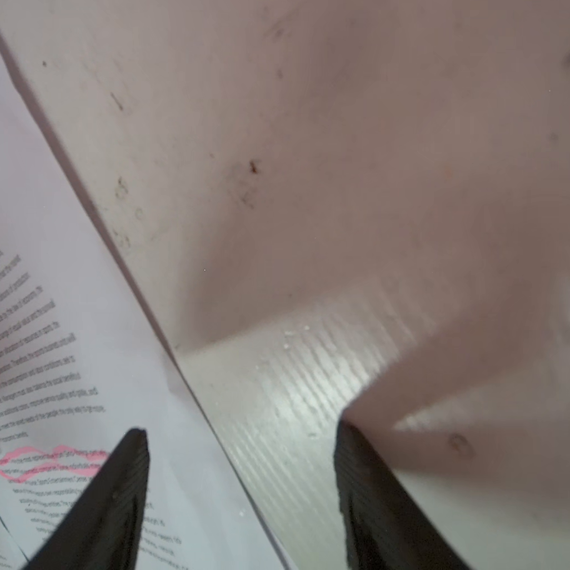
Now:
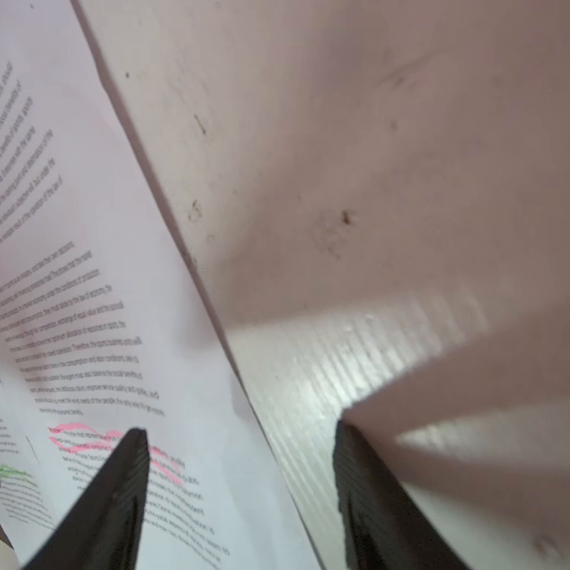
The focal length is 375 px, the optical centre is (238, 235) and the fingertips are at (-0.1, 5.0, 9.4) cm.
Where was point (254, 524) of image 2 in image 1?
[204, 508]
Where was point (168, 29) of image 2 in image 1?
[75, 17]
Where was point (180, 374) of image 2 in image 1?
[116, 364]
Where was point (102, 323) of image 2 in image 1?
[37, 330]
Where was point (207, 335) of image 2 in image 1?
[137, 316]
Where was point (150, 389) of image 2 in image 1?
[89, 386]
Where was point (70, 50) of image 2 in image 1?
out of view
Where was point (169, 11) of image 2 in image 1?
out of view
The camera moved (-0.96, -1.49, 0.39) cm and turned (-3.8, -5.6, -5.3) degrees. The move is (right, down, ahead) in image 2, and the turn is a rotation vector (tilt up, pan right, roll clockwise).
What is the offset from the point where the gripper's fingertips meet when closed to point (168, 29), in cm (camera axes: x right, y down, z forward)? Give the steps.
In image 1: (75, 17)
Lens distortion: small
Without the rotation = (75, 17) rotated by (3.8, 5.6, 5.3) degrees = (133, -22)
Disparity in y = -22 - 29 = -51 px
Pixels from centre = -22 - 235 = -257 px
Depth = (focal length * move down - pixels from centre * move ahead) / disparity = (375 * (-1.49) - (-257) * 0.39) / (-51) = (-558.75 - (-100.23)) / (-51) = -458.52 / (-51) = 9.0 cm
Right of the camera ~ -1.7 cm
Down from the camera ~ -4.6 cm
Offset = (right, down, depth) - fingertips = (-1.7, -4.6, 9.0) - (-0.1, 5.0, 9.4) = (-1.6, -9.6, -0.4) cm
Would the fingertips close on that exact spot? no
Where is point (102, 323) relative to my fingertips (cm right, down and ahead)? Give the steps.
In image 1: (37, 330)
Lens distortion: small
Without the rotation = (37, 330) rotated by (3.8, 5.6, 5.3) degrees = (78, 284)
Disparity in y = 284 - 323 = -39 px
Pixels from centre = 284 - 235 = 49 px
Depth = (focal length * move down - pixels from centre * move ahead) / disparity = (375 * (-1.49) - 49 * 0.39) / (-39) = (-558.75 - 19.11) / (-39) = -577.86 / (-39) = 14.8 cm
Right of the camera ~ -5.3 cm
Down from the camera ~ 3.3 cm
Offset = (right, down, depth) - fingertips = (-5.3, 3.3, 14.8) - (-0.1, 5.0, 9.4) = (-5.2, -1.7, 5.4) cm
Would the fingertips close on that exact spot? no
